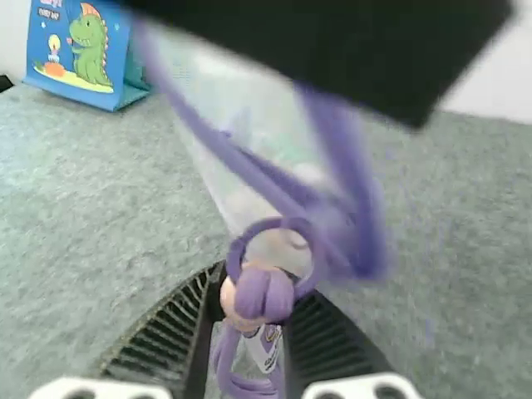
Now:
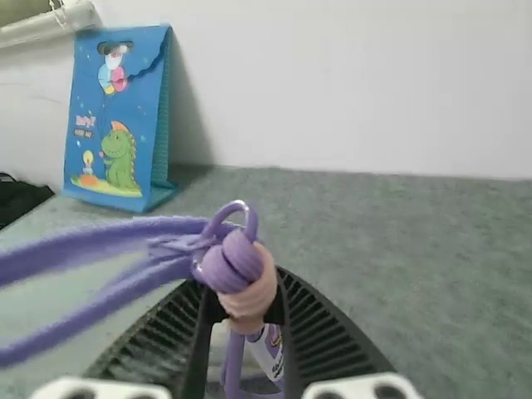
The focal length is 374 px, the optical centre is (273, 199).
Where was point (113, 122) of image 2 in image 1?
[83, 4]
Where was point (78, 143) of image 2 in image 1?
[43, 25]
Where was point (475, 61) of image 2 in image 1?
out of view
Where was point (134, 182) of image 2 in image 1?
[105, 76]
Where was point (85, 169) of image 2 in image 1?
[50, 57]
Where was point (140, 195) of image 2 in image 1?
[111, 91]
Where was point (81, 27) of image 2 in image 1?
out of view
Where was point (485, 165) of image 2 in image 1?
[468, 100]
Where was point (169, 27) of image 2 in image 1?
out of view
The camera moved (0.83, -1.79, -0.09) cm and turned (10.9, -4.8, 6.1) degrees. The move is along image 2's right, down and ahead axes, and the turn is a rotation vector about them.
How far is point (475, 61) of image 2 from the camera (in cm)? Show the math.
Match in image 1: out of view, so can't triangulate
Depth by eye ≈ 37.5 cm
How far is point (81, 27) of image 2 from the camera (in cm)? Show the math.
Match in image 1: out of view, so can't triangulate
Depth by eye ≈ 56.7 cm
